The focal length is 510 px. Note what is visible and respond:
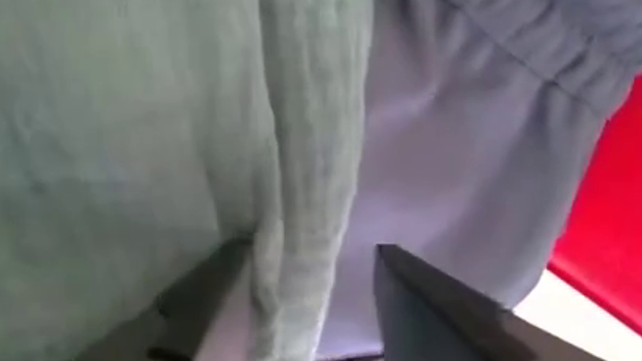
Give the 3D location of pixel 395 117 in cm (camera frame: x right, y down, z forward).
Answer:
(1.8, -1.6, 13.1)

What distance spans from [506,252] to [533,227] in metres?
0.011

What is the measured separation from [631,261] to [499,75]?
0.494 ft

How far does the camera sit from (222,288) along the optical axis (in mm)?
79

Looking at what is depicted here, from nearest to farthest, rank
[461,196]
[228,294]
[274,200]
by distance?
[228,294], [274,200], [461,196]

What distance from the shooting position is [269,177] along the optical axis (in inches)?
4.10

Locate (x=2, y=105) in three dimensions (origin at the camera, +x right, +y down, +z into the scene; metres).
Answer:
(-0.052, -0.012, 0.077)

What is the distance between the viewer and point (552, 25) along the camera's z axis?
0.135m

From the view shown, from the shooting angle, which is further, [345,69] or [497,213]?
[497,213]

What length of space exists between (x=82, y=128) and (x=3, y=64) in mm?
16

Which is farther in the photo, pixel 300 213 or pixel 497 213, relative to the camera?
pixel 497 213

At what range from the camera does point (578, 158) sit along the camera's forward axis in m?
0.158

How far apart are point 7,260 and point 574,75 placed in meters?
0.145

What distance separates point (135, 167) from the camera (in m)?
0.091

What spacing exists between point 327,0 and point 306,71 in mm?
13

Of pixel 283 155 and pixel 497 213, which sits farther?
pixel 497 213

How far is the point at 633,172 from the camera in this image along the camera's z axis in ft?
0.747

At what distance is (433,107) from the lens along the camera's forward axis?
13.5cm

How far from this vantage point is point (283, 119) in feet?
0.332

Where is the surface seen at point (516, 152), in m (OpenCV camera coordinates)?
(0.056, -0.008, 0.153)

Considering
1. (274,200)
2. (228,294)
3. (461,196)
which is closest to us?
(228,294)

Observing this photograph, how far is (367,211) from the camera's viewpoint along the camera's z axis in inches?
5.68

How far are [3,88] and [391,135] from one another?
3.52 inches
